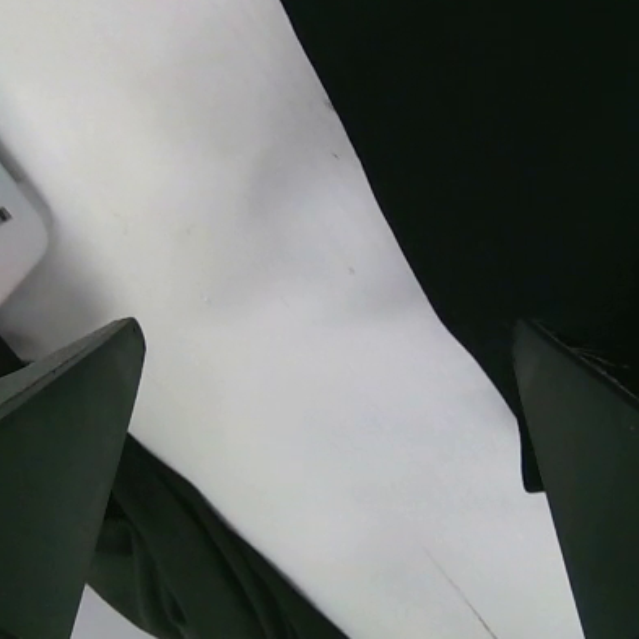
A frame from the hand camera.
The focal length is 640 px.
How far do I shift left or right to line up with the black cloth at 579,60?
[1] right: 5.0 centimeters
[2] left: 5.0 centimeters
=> [1]
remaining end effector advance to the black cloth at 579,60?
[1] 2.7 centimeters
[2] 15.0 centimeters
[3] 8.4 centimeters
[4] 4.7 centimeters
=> [1]
